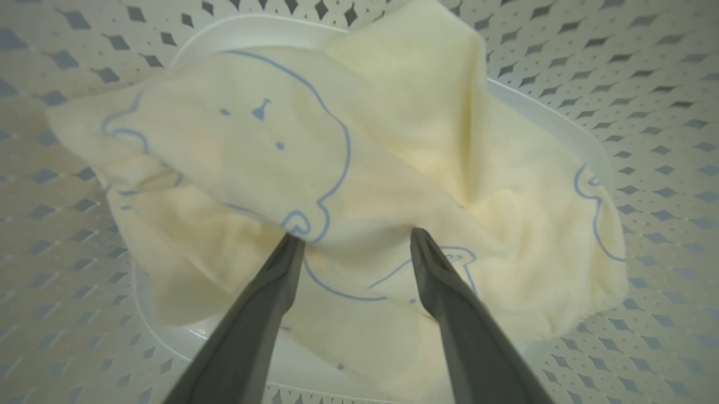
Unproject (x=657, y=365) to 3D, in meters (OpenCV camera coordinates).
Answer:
(0.142, 0.082, 0.121)

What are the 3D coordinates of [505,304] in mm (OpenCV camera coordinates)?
(71, 54, 133)

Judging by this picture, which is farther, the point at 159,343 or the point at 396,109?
the point at 159,343

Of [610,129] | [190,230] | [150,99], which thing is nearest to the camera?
[150,99]

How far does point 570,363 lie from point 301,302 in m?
0.16

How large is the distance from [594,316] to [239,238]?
0.635ft

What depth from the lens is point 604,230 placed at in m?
0.12

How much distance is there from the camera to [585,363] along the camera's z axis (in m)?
0.15

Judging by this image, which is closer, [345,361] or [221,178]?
[221,178]

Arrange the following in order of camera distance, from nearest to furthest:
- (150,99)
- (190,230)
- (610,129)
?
(150,99) < (190,230) < (610,129)

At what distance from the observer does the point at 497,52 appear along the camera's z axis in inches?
4.40

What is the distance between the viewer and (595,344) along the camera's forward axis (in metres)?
0.15

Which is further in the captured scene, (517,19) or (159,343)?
(159,343)

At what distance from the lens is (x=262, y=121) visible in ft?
0.30

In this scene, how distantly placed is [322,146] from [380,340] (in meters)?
0.09

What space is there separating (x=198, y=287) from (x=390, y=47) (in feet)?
0.40

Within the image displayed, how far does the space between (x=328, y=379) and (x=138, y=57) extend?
0.18 metres

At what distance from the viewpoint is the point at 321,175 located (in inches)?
3.77

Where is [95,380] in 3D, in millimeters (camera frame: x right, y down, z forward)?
(-115, 81, 111)

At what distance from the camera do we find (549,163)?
10.7 centimetres

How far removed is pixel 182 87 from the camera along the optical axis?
0.08m

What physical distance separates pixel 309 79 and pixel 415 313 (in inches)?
4.46

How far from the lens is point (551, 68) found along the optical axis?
0.11 meters
